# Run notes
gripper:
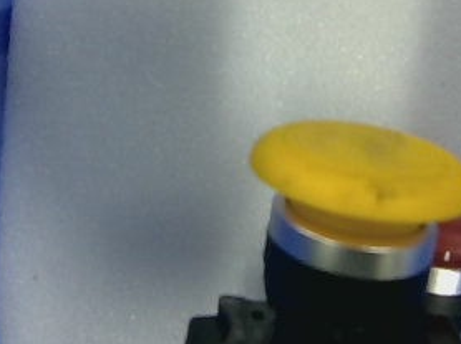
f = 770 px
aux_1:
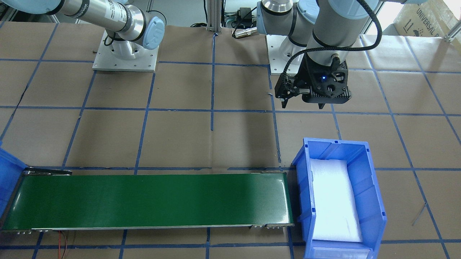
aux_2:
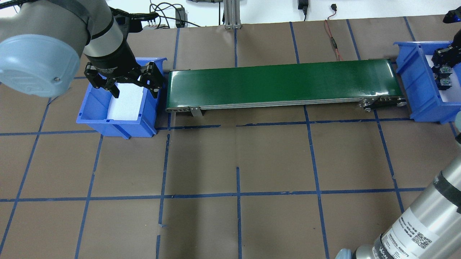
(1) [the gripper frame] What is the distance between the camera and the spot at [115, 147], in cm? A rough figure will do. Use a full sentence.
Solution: The camera is separated from the spot at [115, 147] by 20 cm.
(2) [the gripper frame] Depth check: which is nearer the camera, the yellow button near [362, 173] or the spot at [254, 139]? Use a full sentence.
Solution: Measured from the camera, the closer of the yellow button near [362, 173] and the spot at [254, 139] is the yellow button near [362, 173].
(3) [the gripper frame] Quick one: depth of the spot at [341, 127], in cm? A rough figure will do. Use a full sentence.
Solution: The distance from the camera to the spot at [341, 127] comes out to 17 cm.
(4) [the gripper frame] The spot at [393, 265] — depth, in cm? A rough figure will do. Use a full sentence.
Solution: The distance between the lens and the spot at [393, 265] is 14 cm.
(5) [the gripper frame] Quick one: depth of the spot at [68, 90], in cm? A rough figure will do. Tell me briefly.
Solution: The depth at the spot at [68, 90] is 19 cm.
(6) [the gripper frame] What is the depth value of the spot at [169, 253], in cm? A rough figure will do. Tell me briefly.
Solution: The depth at the spot at [169, 253] is 20 cm.
